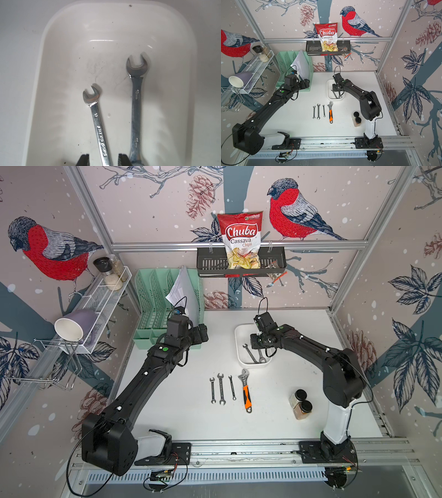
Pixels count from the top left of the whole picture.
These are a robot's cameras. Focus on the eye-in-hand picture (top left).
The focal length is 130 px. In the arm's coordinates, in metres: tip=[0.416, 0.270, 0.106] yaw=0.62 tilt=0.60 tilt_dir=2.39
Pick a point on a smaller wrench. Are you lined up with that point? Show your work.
Smaller wrench: pixel (99, 133)
Going straight down, the gripper lands at: (110, 134)
Gap right in the image ≈ -0.016 m
Gap up in the image ≈ 0.000 m
Image right, in the arm's axes = (cos(yaw), sin(yaw)) = (cos(0.62), sin(0.62)) = (0.814, 0.581)
Image up, in the arm's axes = (-sin(yaw), cos(yaw)) = (-0.581, 0.814)
Move = gap right * image right + gap up * image up = -0.016 * (0.814, 0.581) + 0.000 * (-0.581, 0.814) = (-0.013, -0.009) m
Target = tip + move = (0.416, 0.270) + (-0.013, -0.009) = (0.403, 0.261) m
Length of the move = sqrt((-0.013)^2 + (-0.009)^2) = 0.016 m
Lined up (within 0.02 m)? 0.016 < 0.02, so yes
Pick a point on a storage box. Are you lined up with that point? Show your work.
Storage box: pixel (97, 55)
Going straight down, the gripper lands at: (110, 134)
Gap right in the image ≈ -0.020 m
Gap up in the image ≈ 0.110 m
Image right, in the arm's axes = (cos(yaw), sin(yaw)) = (cos(0.62), sin(0.62)) = (0.814, 0.581)
Image up, in the arm's axes = (-sin(yaw), cos(yaw)) = (-0.581, 0.814)
Move = gap right * image right + gap up * image up = -0.020 * (0.814, 0.581) + 0.110 * (-0.581, 0.814) = (-0.080, 0.078) m
Target = tip + move = (0.416, 0.270) + (-0.080, 0.078) = (0.336, 0.348) m
Length of the move = sqrt((-0.080)^2 + 0.078^2) = 0.112 m
Lined up (within 0.02 m)? 0.112 >= 0.02, so no
